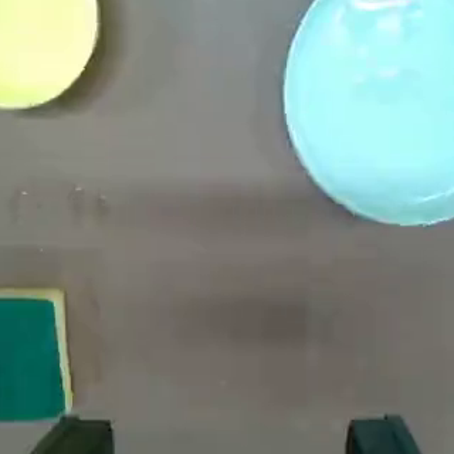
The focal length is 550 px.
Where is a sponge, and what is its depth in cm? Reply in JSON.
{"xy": [16, 327], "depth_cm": 40.5}
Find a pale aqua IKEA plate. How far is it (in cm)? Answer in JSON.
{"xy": [423, 85], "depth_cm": 38.2}
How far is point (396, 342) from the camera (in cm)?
43.9
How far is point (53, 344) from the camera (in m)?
0.409
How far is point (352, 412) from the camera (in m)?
0.457
